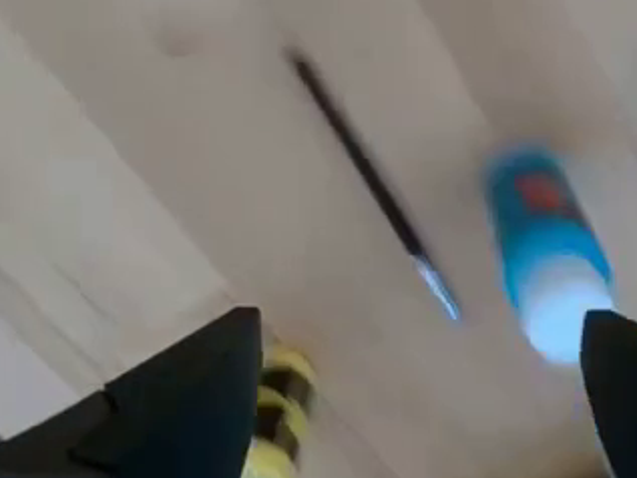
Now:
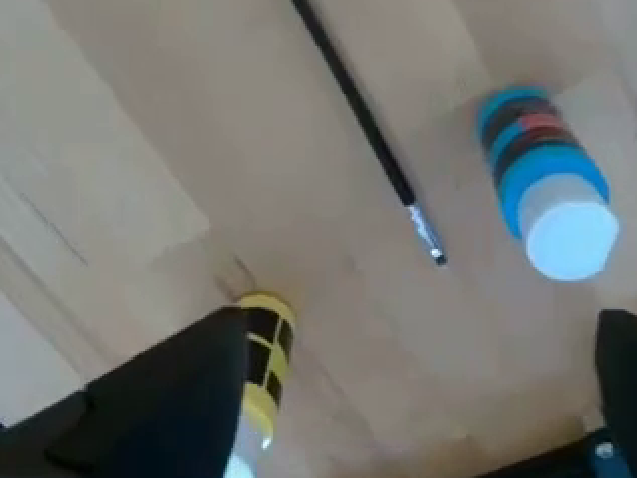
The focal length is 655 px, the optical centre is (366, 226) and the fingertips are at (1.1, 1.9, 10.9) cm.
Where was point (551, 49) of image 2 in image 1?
[556, 107]
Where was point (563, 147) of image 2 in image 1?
[561, 221]
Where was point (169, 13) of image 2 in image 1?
[177, 83]
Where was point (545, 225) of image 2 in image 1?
[541, 307]
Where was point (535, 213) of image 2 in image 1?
[532, 291]
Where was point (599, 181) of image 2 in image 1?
[598, 257]
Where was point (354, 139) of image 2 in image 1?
[361, 198]
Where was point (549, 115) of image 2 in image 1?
[551, 182]
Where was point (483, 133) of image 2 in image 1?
[488, 192]
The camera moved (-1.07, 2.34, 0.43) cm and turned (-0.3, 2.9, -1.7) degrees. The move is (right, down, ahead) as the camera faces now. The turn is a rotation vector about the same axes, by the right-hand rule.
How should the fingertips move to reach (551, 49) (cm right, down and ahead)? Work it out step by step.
In image 1: (556, 107)
Lens distortion: small
With the camera's turn undone = (556, 107) rotated by (0.3, -2.9, 1.7) degrees = (524, 110)
Shift in y = 110 - 49 = 61 px
Pixels from centre = 110 - 226 = -116 px
Depth = (focal length · move down - pixels from centre · move ahead) / shift = (655 · 2.34 - (-116) · 0.43) / 61 = (1532.7 - (-49.88)) / 61 = 1582.58 / 61 = 25.9 cm
Right of the camera = (x - centre x) · depth / focal length = (551 - 366) · 25.9 / 655 = 7.3 cm
Down from the camera = (y - centre y) · depth / focal length = (49 - 226) · 25.9 / 655 = -7.0 cm
From the fingertips = (right, down, depth) - fingertips = (7.3, -7.0, 25.9) - (1.1, 1.9, 10.9) = (6.2, -8.9, 15.0) cm
Would closing now pinch that exact spot? no
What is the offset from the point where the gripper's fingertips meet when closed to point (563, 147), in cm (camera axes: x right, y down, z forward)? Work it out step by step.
In image 1: (561, 221)
Lens distortion: small
With the camera's turn undone = (561, 221) rotated by (0.3, -2.9, 1.7) degrees = (526, 223)
Shift in y = 223 - 147 = 76 px
Pixels from centre = 223 - 226 = -3 px
Depth = (focal length · move down - pixels from centre · move ahead) / shift = (655 · 2.34 - (-3) · 0.43) / 76 = (1532.7 - (-1.29)) / 76 = 1533.99 / 76 = 20.2 cm
Right of the camera = (x - centre x) · depth / focal length = (563 - 366) · 20.2 / 655 = 6.1 cm
Down from the camera = (y - centre y) · depth / focal length = (147 - 226) · 20.2 / 655 = -2.4 cm
From the fingertips = (right, down, depth) - fingertips = (6.1, -2.4, 20.2) - (1.1, 1.9, 10.9) = (5.0, -4.3, 9.3) cm
Would closing now pinch that exact spot? no
